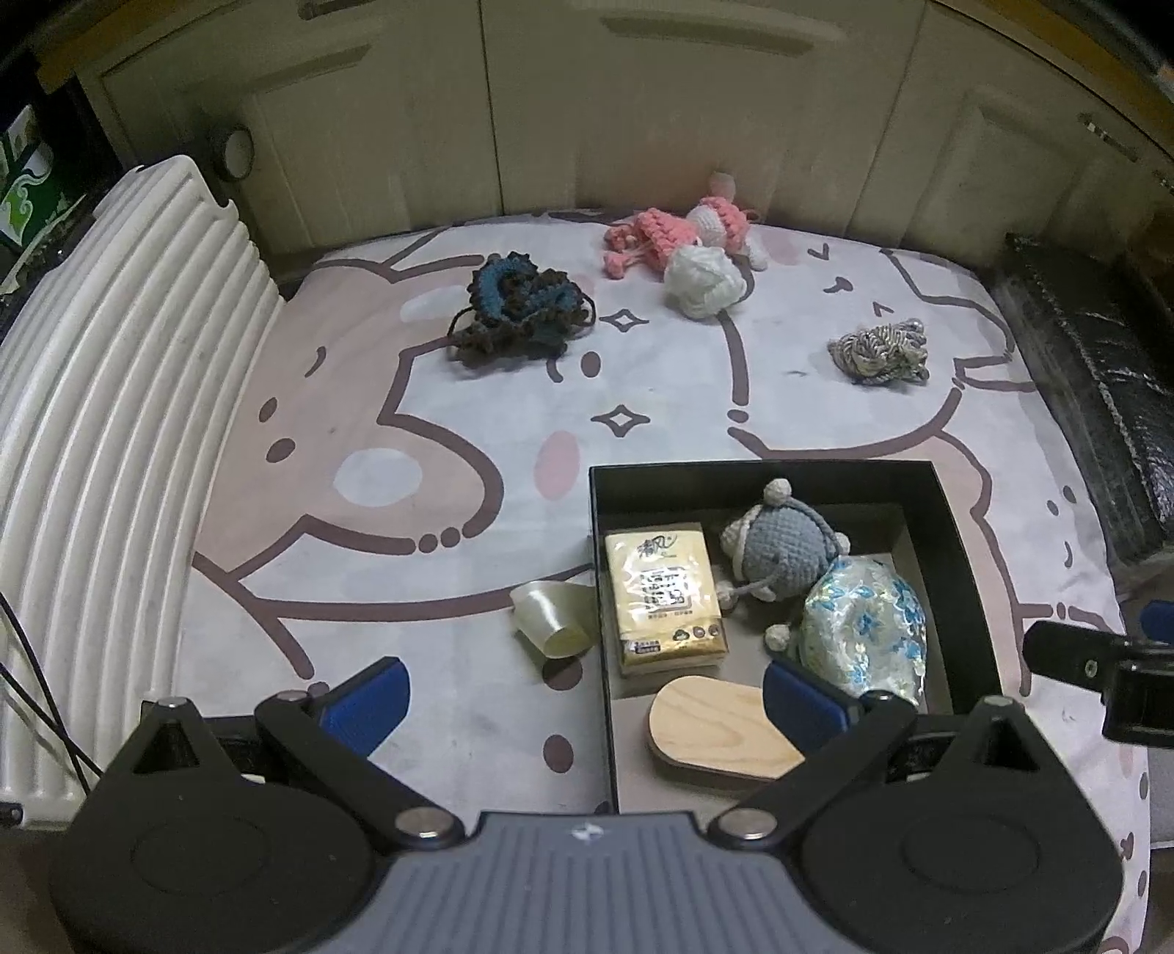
How far does the yellow tissue pack at column 662, row 581 extend at its longest?
Answer:
74 mm
need width of the yellow tissue pack at column 662, row 581
Answer:
51 mm
How far does the yellow tissue pack at column 662, row 581 lie from the point of view of this shot?
Answer:
272 mm
Determine the distance from the grey crochet toy at column 780, row 548 to the yellow tissue pack at column 662, row 581.
Answer:
61 mm
